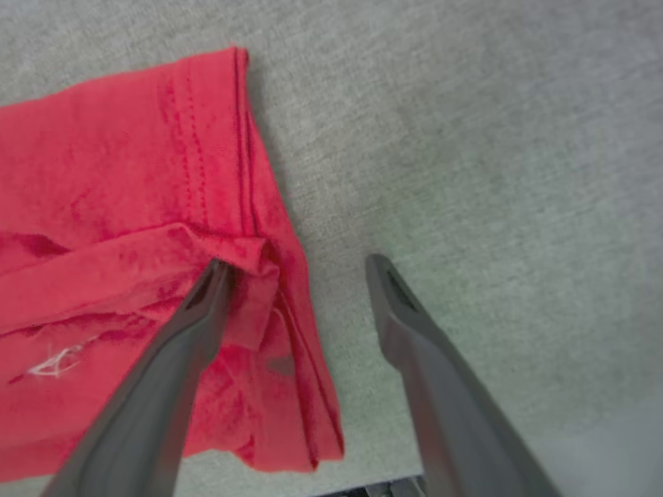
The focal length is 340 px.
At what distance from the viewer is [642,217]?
0.097 metres

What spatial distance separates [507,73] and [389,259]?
0.190 feet

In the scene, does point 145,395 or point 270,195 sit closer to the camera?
point 145,395

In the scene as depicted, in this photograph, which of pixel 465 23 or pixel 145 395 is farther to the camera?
pixel 465 23

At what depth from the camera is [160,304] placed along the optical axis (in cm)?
9.6

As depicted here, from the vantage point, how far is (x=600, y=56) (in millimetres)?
91

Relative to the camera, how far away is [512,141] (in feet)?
0.310

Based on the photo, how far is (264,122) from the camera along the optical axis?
9.6 centimetres

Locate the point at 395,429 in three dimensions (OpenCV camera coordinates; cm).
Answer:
(2.1, 5.9, 11.3)

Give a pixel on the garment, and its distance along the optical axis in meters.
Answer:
(62, 208), 0.089 meters

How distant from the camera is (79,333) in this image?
9.7 centimetres

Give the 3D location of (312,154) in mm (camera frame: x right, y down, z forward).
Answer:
(-6, -27, 97)

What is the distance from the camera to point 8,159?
87mm

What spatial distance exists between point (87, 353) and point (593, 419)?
158 millimetres

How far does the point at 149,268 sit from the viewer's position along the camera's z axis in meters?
0.090

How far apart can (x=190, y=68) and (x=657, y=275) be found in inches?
5.49

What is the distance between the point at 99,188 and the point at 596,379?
0.155 meters
